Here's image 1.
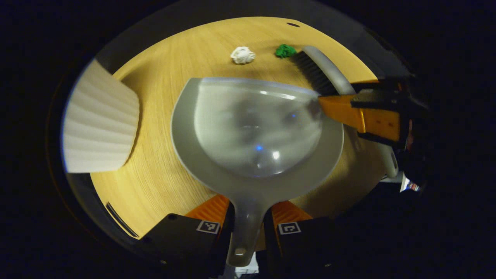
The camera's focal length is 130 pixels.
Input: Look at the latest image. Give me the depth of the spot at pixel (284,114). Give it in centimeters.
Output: approx. 15.5 centimetres
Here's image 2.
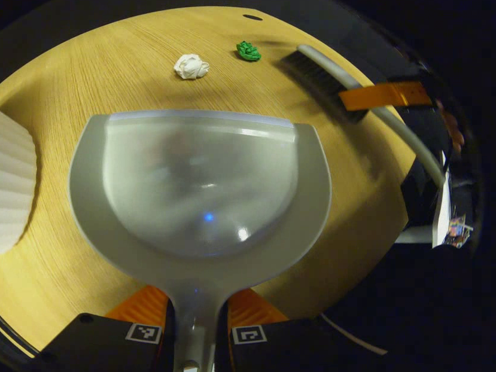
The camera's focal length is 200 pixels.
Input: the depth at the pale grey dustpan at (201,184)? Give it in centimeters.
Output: approx. 16.4 centimetres
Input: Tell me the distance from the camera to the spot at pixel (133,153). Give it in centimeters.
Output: approx. 15.0 centimetres
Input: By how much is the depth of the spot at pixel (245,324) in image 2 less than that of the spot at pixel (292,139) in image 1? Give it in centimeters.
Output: 7.9 centimetres
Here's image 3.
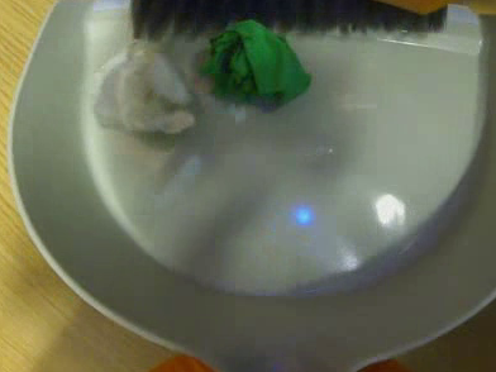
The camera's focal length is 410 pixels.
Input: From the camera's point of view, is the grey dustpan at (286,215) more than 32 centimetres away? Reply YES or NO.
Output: NO
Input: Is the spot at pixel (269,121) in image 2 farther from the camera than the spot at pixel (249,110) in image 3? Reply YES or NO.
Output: YES
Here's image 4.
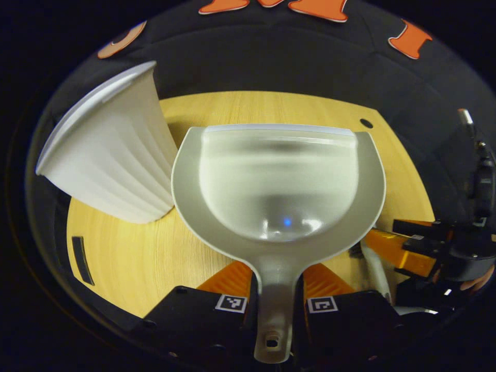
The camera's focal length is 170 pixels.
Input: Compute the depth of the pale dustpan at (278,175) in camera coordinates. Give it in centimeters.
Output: approx. 16.2 centimetres
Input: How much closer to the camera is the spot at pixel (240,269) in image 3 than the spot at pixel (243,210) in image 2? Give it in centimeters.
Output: 2.3 centimetres
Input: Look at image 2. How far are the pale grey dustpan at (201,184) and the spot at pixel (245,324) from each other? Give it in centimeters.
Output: approx. 12.9 centimetres
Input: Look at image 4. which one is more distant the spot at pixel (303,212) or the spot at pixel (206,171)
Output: the spot at pixel (206,171)
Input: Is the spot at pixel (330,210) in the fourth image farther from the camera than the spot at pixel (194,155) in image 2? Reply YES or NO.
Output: NO
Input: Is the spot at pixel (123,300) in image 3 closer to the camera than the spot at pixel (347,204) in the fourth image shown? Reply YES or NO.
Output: YES
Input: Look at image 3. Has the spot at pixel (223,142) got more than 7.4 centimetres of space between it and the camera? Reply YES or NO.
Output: YES
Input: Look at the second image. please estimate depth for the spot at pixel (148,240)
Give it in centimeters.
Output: approx. 13.7 centimetres
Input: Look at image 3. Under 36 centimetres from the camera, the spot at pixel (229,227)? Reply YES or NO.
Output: YES
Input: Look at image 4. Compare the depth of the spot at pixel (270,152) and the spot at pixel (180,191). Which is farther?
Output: the spot at pixel (270,152)
